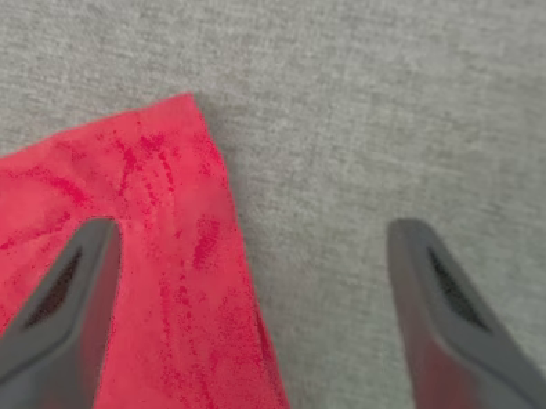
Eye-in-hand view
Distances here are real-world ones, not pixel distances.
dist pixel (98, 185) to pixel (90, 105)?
1.9 cm

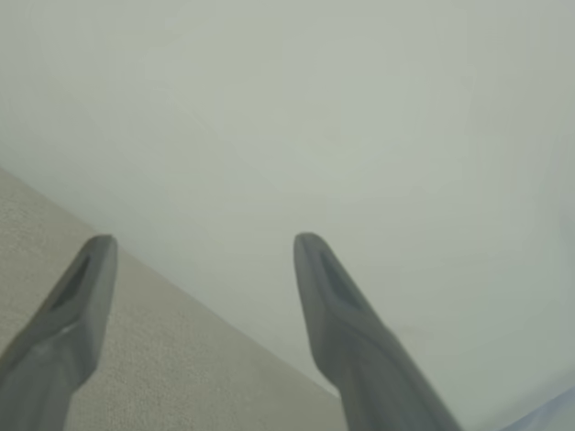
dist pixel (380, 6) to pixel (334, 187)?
25.8 cm

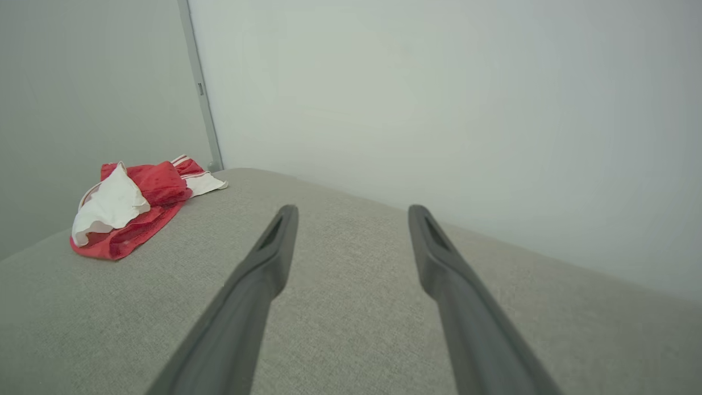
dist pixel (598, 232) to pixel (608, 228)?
1.5 cm

